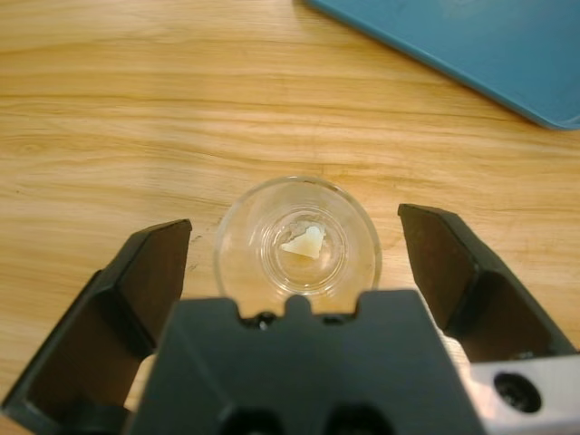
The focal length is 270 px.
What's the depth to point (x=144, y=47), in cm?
Approximately 20.7 centimetres.

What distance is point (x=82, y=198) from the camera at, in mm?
Approximately 217 millimetres.

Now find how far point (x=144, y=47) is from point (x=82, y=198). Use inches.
Approximately 5.1 inches.

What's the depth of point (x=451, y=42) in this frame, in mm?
Approximately 181 millimetres.

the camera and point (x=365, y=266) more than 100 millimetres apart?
Yep.

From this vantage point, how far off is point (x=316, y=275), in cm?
Approximately 19.5 centimetres.

